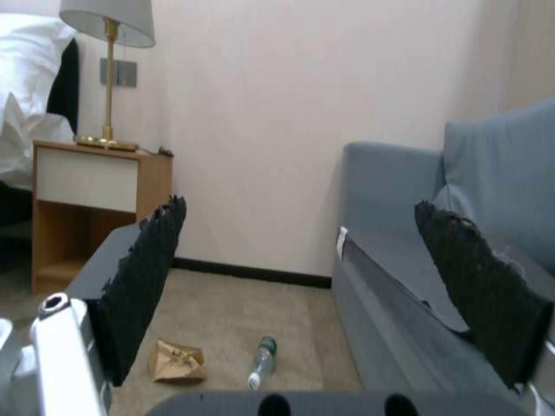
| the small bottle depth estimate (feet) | 3 |
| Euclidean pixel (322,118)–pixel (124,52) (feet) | 3 |
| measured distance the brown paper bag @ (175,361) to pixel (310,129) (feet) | 3 |
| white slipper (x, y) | not visible |
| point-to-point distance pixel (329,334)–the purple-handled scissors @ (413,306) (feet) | purple-handled scissors not found |
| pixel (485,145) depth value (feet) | 3 |
